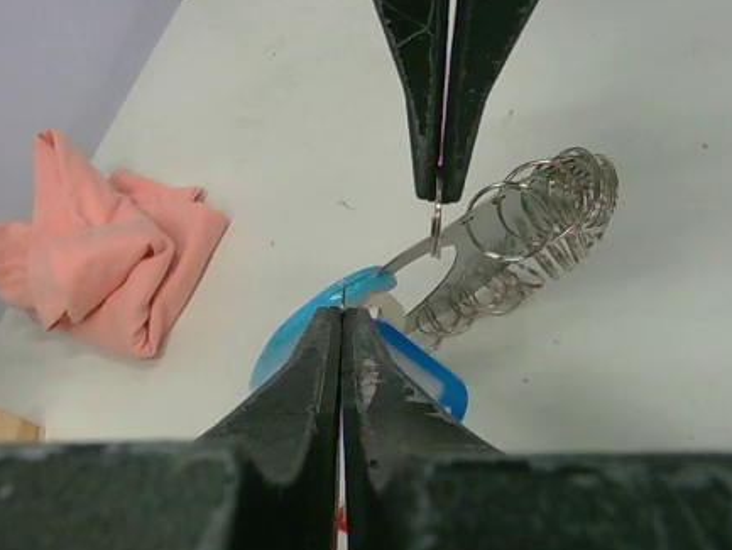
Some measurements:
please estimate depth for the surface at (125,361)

45.1 cm

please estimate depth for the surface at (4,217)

63.3 cm

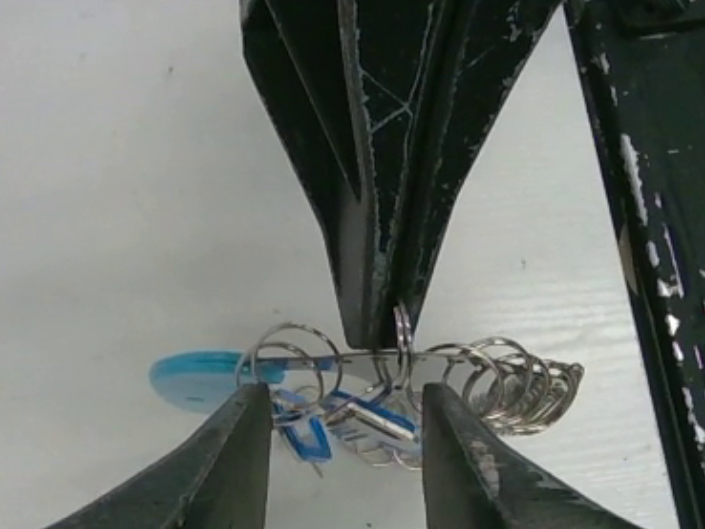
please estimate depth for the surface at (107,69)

39.6 cm

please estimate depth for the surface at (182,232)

36.3 cm

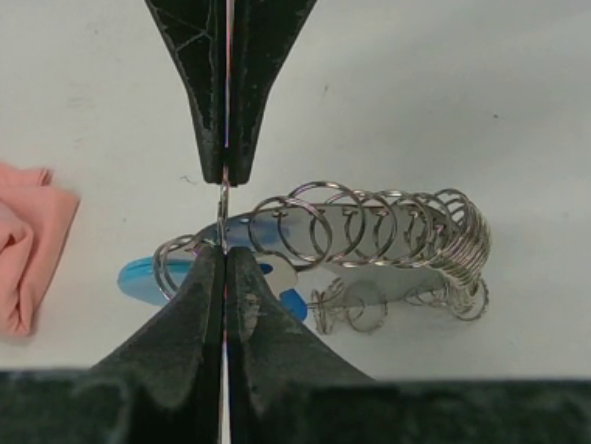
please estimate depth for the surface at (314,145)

36.8 cm

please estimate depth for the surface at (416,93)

34.7 cm

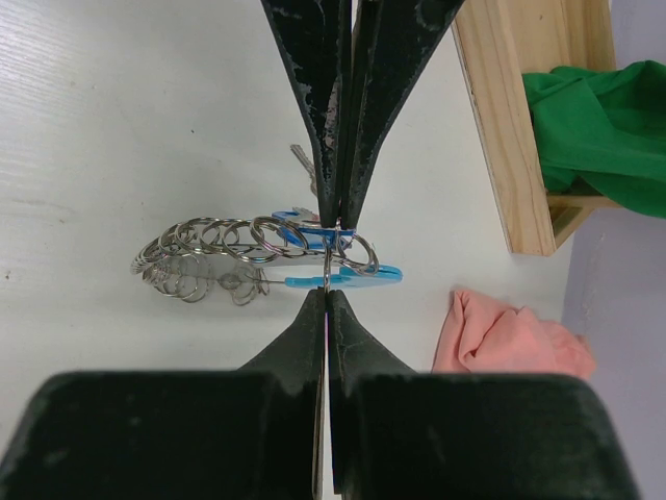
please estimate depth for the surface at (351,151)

10.9 cm

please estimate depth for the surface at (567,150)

40.7 cm

